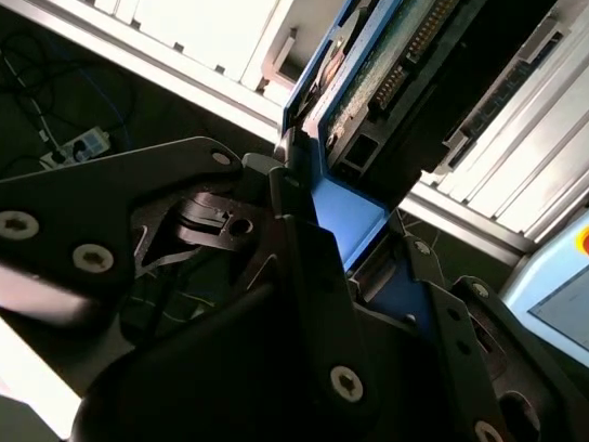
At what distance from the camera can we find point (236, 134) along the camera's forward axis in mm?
1306

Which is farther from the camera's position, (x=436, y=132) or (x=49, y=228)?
(x=436, y=132)

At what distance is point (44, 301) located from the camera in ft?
0.212

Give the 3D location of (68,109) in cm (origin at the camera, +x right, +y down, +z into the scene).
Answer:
(-68.1, -33.5, 127.6)

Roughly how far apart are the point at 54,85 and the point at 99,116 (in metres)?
0.147

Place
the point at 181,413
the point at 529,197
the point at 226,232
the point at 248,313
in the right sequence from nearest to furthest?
the point at 181,413 < the point at 248,313 < the point at 226,232 < the point at 529,197

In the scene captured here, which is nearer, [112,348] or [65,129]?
[112,348]

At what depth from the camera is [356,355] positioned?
0.073m

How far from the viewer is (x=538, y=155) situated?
1.370 feet

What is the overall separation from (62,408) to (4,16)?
56.89 inches

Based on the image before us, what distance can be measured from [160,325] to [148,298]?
0.146 meters

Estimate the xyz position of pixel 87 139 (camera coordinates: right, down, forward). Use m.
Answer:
(-0.644, -0.254, 1.319)

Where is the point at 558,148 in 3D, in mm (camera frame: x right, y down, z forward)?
(260, -71, 414)

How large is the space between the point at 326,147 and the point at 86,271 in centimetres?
9.2

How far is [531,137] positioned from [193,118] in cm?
105.2

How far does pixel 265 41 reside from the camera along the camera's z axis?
0.367 meters

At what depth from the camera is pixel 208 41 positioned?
368 mm

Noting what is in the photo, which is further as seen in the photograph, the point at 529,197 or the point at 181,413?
the point at 529,197

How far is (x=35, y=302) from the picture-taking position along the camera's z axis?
0.213 ft

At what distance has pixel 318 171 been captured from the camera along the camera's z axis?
128 mm

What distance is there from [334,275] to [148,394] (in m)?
0.042

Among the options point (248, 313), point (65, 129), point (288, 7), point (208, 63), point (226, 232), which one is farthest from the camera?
point (65, 129)

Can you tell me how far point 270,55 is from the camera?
0.365 metres
